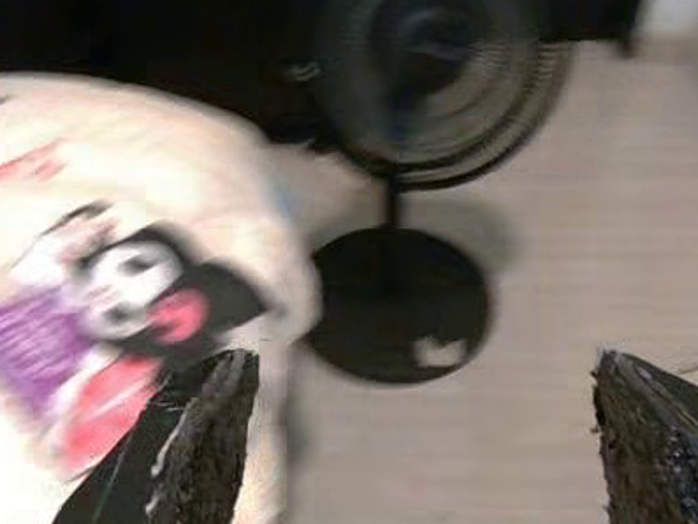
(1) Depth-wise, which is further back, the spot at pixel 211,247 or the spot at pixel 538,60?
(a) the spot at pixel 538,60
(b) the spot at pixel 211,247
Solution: a
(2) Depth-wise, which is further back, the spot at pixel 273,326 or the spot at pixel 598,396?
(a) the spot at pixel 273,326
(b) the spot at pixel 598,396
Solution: a
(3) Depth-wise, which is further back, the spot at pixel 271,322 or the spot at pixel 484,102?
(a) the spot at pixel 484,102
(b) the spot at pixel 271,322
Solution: a
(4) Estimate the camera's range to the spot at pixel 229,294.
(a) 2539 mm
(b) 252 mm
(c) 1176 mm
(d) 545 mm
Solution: d
